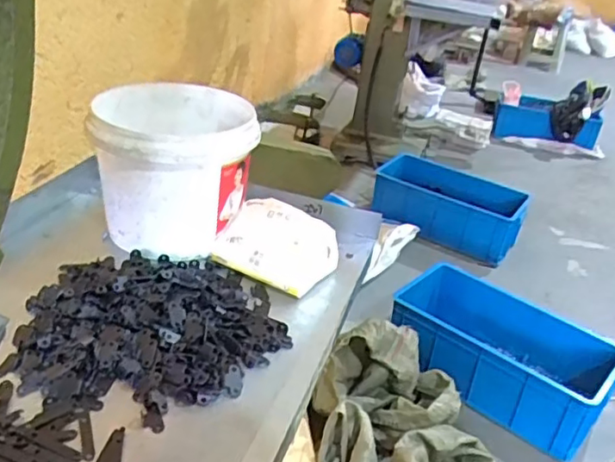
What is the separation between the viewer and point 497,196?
8.464 ft

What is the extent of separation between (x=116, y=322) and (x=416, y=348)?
1067mm

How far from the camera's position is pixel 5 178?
271 mm

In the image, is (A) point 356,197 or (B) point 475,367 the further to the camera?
(A) point 356,197

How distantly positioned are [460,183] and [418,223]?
42.8 centimetres

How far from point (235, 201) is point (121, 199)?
5.02 inches

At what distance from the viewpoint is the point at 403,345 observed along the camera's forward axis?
59.38 inches

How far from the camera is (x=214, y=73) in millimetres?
2846

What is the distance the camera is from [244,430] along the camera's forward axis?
49.0 cm

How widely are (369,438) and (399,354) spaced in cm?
23.6

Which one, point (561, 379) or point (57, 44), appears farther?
point (561, 379)

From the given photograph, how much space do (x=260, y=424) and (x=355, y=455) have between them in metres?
0.905

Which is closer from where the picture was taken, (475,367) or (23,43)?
(23,43)

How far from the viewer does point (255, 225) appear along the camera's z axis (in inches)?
26.91

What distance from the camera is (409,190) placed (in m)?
2.468

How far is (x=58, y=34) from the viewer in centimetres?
157.2

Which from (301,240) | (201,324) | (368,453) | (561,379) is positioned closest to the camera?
(201,324)

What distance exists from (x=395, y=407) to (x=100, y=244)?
98.4cm

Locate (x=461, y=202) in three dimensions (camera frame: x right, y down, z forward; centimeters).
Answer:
(63.1, -11.5, 250.0)

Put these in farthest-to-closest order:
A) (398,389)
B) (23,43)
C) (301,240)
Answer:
(398,389), (301,240), (23,43)

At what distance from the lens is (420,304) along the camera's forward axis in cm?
182.2

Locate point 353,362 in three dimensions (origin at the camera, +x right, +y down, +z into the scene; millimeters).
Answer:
(116, 330, 1530)

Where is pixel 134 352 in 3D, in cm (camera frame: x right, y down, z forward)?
(-15.4, 10.9, 54.3)
